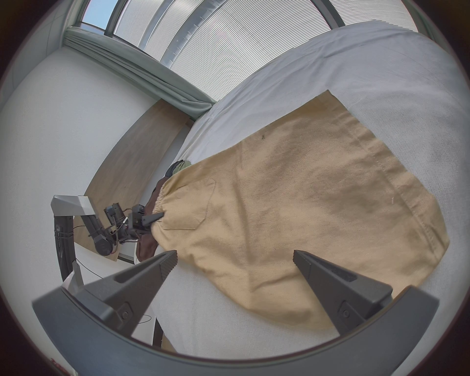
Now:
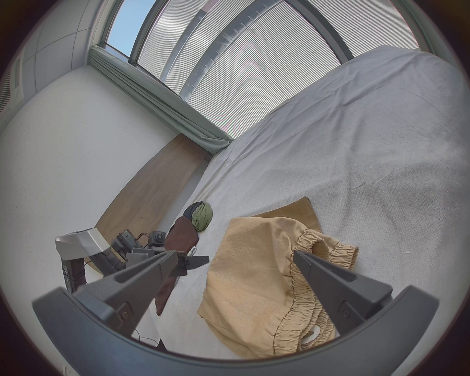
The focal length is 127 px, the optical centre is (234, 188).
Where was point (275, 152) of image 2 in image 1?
[254, 101]
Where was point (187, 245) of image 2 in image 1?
hidden
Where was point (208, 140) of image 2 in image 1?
[190, 103]
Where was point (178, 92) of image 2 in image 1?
[159, 59]
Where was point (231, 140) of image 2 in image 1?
[214, 103]
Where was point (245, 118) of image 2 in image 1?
[229, 79]
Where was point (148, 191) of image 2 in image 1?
[130, 160]
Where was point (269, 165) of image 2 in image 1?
[247, 112]
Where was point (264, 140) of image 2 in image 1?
[245, 95]
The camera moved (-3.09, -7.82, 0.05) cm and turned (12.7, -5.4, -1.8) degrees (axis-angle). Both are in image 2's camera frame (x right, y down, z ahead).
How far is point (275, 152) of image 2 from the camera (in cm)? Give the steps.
Same point in image 1: (254, 101)
Lens distortion: too large to triangulate
Estimated depth ≈ 43.3 cm
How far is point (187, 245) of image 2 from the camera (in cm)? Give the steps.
Same point in image 1: hidden, so can't triangulate
Estimated depth ≈ 45.2 cm
